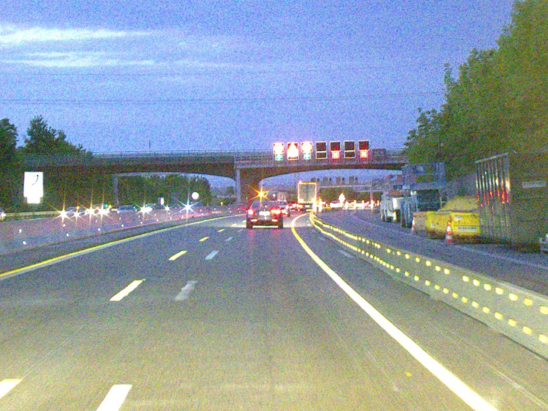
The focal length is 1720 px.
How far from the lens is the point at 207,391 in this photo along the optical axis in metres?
13.3

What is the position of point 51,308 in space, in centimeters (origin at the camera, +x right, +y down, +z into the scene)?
(-300, 138, 2317)

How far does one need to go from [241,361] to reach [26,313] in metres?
6.86

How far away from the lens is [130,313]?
22.0 m

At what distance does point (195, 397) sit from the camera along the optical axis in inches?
514

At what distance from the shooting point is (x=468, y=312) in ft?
73.3

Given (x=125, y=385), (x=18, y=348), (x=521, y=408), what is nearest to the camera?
(x=521, y=408)

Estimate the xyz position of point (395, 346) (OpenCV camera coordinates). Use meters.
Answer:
(1.23, 1.42, 17.38)

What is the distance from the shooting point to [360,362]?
15.8m

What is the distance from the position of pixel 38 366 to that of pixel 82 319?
18.9 ft

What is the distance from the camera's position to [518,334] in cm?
1842

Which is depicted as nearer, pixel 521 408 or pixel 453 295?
pixel 521 408

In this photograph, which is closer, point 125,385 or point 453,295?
point 125,385

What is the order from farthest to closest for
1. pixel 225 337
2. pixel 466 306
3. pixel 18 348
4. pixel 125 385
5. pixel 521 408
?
pixel 466 306 → pixel 225 337 → pixel 18 348 → pixel 125 385 → pixel 521 408

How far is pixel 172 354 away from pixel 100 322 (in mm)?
3835

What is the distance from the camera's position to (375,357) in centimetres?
1615

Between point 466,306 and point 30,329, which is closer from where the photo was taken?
point 30,329

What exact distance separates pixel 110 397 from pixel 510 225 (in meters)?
37.0

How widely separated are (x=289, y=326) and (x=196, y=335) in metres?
1.69

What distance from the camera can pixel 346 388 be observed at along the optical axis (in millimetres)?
13664

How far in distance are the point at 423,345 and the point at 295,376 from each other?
319 centimetres

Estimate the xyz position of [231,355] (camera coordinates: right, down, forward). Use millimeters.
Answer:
(-409, 1432, 16559)

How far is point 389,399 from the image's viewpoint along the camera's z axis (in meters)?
13.0
